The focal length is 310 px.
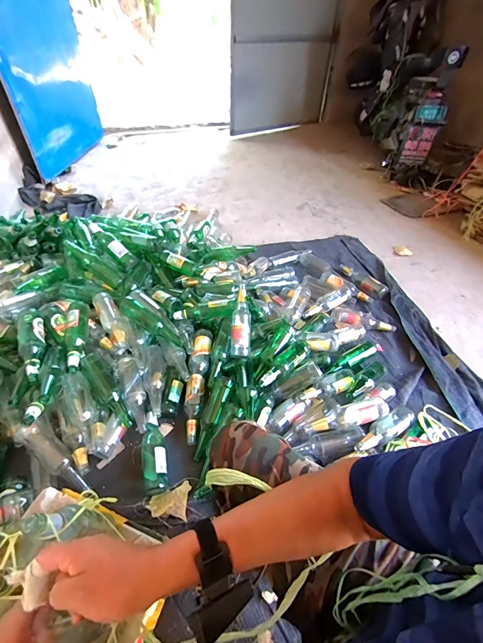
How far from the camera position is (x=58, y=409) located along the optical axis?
95.6cm

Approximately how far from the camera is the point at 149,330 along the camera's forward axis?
1111mm

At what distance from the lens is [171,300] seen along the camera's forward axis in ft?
3.910

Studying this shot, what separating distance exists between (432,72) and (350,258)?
4.452 feet

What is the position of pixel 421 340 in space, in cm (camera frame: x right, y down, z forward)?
(74.3, 7.7, 128.7)

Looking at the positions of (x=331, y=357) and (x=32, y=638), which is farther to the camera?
(x=331, y=357)

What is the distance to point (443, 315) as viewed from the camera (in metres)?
1.439

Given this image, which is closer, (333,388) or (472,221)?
(333,388)

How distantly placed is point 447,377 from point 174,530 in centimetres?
105.5

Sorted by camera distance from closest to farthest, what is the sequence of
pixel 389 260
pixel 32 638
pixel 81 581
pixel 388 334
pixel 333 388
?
1. pixel 81 581
2. pixel 32 638
3. pixel 333 388
4. pixel 388 334
5. pixel 389 260

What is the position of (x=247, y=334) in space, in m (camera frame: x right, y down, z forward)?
(0.023, 0.045, 1.107)

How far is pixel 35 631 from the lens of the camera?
1.128ft

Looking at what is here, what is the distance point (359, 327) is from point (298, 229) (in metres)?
0.916

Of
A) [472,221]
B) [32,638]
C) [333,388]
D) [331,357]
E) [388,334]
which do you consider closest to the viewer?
[32,638]

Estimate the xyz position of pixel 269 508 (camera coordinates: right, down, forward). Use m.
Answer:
(0.033, 0.219, 0.365)

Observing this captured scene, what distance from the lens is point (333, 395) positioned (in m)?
1.065

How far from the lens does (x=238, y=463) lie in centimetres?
45.5

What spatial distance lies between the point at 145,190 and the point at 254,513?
7.866 feet

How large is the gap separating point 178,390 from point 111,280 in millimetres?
563

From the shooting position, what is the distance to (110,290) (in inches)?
50.29

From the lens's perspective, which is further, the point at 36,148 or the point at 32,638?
the point at 36,148

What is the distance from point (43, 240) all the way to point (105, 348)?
61.8 cm

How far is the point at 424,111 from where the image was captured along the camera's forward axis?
204.0 centimetres
